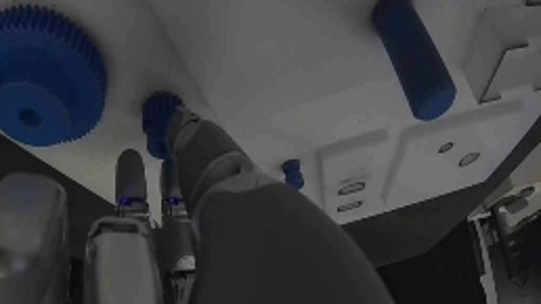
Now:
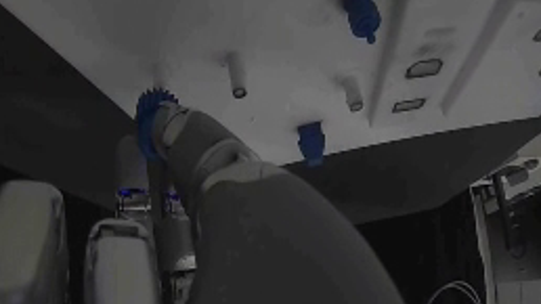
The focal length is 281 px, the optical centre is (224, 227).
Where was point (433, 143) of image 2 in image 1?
[390, 217]
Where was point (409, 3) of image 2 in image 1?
[325, 164]
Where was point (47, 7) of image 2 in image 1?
[104, 184]
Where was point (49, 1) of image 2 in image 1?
[105, 182]
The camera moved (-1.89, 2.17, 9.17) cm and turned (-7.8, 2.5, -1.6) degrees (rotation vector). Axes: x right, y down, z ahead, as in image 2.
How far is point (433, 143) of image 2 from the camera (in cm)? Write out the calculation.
Match in image 1: (390, 217)
Lens distortion: too large to triangulate
Estimated depth: about 25.3 cm
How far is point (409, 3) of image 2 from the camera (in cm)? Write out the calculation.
Match in image 1: (325, 164)
Lens distortion: too large to triangulate
Estimated depth: about 9.5 cm
